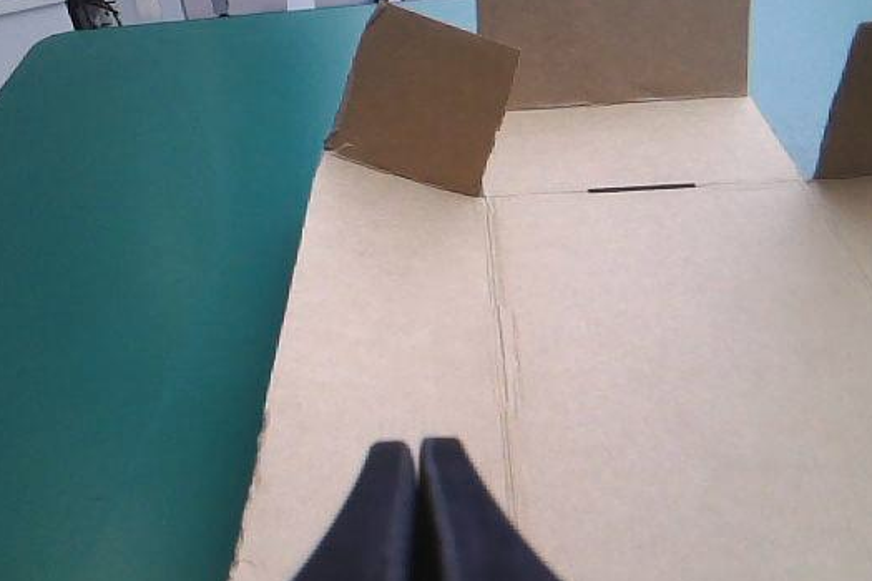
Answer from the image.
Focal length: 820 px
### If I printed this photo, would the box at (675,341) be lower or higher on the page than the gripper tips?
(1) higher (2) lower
1

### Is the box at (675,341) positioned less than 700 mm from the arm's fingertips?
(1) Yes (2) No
1

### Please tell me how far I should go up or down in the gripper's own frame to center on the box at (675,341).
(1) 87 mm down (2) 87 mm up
1

